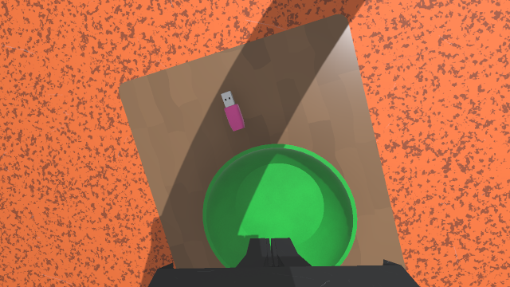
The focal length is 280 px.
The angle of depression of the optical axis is 79 deg.
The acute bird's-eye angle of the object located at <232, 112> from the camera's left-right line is 71 deg.
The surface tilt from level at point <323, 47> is 0 deg.
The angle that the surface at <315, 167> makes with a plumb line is 34 deg.
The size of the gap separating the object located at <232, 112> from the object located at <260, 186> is 25 mm.
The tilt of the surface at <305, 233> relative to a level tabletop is 0 deg.
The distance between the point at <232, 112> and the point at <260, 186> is 68 mm.
